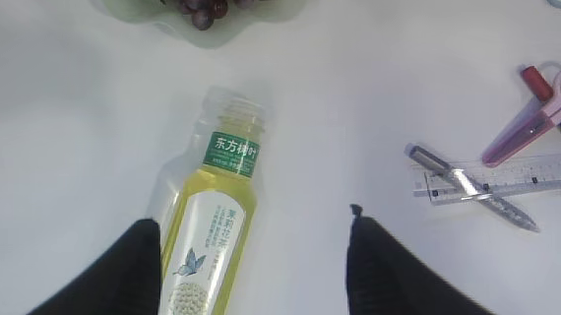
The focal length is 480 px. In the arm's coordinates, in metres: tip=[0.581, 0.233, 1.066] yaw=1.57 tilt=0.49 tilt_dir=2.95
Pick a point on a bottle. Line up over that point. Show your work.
Bottle: at (208, 232)
Going straight down, the gripper lands at: (216, 205)
Error right in the picture ≈ -0.005 m
Error up in the picture ≈ -0.019 m
Picture right, in the arm's axes = (cos(yaw), sin(yaw)) = (cos(1.57), sin(1.57)) = (0.001, 1.000)
Picture up, in the arm's axes = (-sin(yaw), cos(yaw)) = (-1.000, 0.001)
Move = error right * picture right + error up * picture up = -0.005 * (0.001, 1.000) + (-0.019) * (-1.000, 0.001) = (0.019, -0.005) m
New position = tip + move = (0.581, 0.233) + (0.019, -0.005) = (0.600, 0.228) m
Distance to move = sqrt(0.019^2 + (-0.005)^2) = 0.01965 m
Lined up to begin with (within 0.02 m)? 0.01965 < 0.02, so yes
